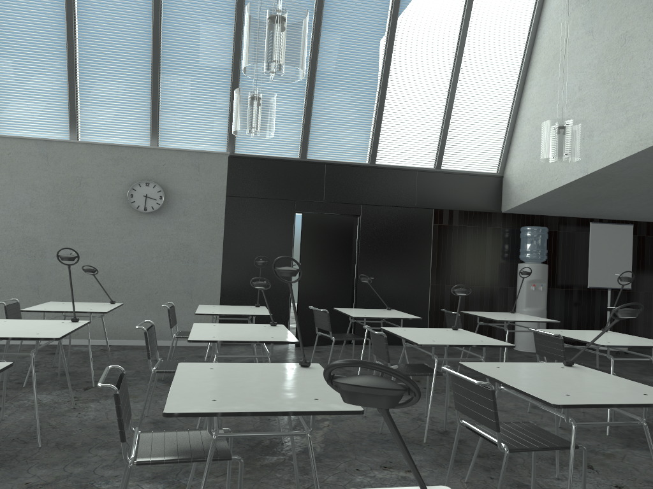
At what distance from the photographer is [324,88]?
298 inches

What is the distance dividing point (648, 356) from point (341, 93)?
4.98 meters

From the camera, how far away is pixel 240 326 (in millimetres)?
4290

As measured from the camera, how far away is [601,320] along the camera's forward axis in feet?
28.4

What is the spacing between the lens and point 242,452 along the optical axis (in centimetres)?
345

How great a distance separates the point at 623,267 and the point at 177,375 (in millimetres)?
7668

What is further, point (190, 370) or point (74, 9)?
point (74, 9)

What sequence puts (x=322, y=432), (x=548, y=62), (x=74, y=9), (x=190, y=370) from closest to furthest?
(x=190, y=370) < (x=322, y=432) < (x=74, y=9) < (x=548, y=62)

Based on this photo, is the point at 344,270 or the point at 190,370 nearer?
the point at 190,370

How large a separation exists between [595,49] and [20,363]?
23.5 feet

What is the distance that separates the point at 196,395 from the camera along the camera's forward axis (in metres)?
2.15

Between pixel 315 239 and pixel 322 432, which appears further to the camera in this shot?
pixel 315 239

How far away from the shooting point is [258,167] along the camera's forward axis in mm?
7683

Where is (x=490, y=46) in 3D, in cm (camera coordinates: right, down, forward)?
(225, -272, 777)

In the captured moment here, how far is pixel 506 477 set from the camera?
10.5ft

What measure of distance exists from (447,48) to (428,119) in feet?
3.20

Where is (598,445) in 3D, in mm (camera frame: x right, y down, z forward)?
(1857, 1374, 3862)

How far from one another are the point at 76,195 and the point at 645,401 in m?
6.56

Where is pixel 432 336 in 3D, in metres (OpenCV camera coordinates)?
(0.78, 0.68, 4.16)

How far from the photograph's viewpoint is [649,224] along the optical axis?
8862mm

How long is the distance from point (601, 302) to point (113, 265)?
7097 millimetres

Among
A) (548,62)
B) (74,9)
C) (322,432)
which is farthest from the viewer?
(548,62)

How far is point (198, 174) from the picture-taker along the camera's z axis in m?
7.33
